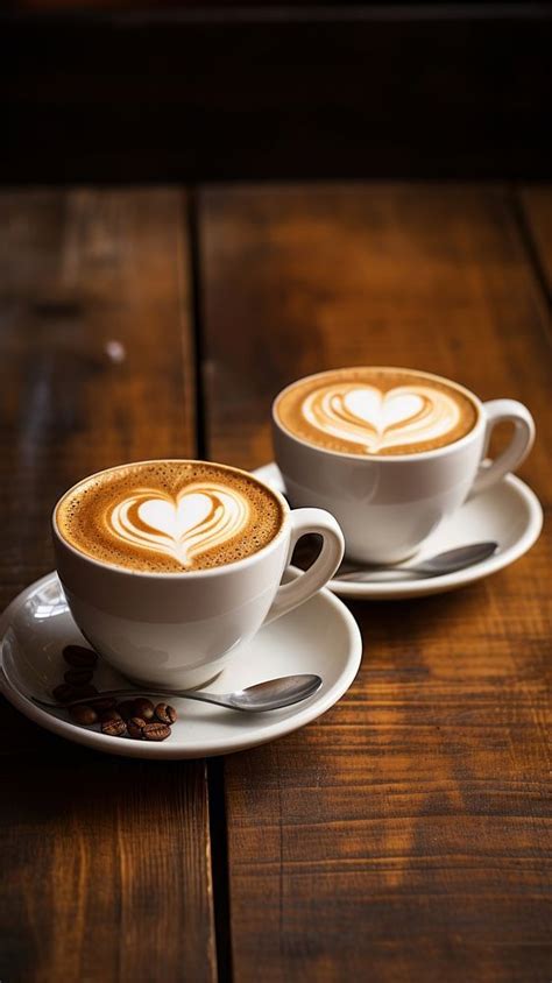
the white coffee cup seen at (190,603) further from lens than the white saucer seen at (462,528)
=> no
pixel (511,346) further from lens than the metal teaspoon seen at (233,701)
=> yes
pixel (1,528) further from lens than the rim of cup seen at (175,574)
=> yes
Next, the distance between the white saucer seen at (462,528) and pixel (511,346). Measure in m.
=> about 0.245 metres
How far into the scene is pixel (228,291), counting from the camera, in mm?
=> about 1213 millimetres
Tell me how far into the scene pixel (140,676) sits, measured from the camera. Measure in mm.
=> about 768 millimetres
